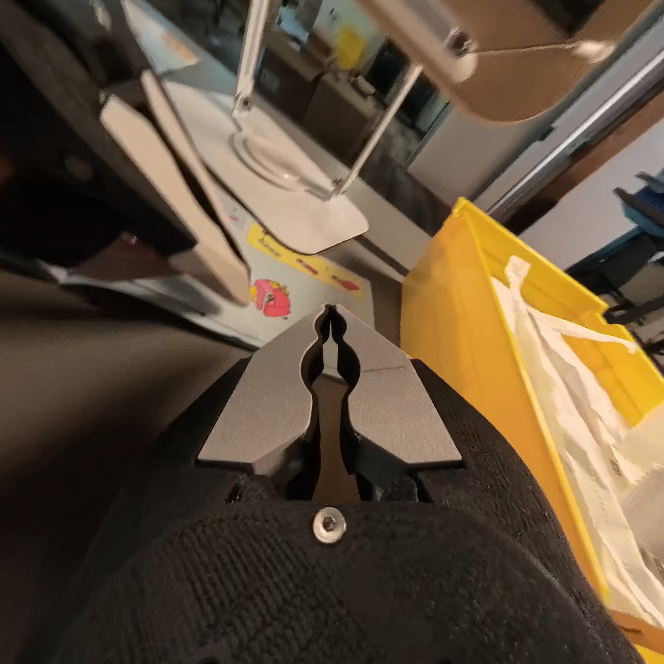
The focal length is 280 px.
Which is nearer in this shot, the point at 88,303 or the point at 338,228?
the point at 88,303

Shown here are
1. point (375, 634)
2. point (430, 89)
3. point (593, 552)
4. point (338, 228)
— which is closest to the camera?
point (375, 634)

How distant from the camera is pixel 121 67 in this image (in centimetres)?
9.3

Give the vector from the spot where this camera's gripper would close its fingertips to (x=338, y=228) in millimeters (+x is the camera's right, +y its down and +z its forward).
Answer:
(7, -100, 153)

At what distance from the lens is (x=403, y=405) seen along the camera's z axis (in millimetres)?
79

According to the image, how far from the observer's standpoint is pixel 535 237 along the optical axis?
376.3cm

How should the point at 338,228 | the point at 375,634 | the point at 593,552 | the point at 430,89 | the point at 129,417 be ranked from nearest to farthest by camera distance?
the point at 375,634 < the point at 593,552 < the point at 129,417 < the point at 338,228 < the point at 430,89

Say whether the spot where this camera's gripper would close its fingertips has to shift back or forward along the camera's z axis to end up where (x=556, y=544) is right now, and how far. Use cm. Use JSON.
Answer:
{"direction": "back", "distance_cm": 10.2}

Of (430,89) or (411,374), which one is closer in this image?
(411,374)

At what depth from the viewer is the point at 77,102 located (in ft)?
0.206

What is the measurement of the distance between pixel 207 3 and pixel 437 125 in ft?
8.627

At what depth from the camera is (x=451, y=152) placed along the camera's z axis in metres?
3.259

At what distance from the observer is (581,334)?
0.854 feet

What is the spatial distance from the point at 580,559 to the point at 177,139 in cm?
19.7

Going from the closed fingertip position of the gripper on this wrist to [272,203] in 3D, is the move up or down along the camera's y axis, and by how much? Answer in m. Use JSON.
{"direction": "up", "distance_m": 0.107}

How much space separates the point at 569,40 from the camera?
0.183m

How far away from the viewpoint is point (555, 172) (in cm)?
214.8

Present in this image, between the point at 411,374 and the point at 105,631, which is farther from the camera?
the point at 411,374

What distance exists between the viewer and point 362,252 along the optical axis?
12.33 inches

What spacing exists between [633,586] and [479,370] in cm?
11.0

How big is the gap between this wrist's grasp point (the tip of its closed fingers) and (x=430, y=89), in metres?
6.655

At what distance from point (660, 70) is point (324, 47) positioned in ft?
10.483

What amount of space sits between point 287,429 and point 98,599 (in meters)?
0.042

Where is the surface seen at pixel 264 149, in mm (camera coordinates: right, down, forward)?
(-71, -190, 290)

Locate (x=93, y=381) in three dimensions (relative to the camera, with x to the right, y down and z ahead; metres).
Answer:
(-0.102, 0.021, 0.120)

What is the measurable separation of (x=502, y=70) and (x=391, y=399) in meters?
0.252

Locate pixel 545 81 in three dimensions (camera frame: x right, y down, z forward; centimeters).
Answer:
(14.7, -17.2, 19.2)
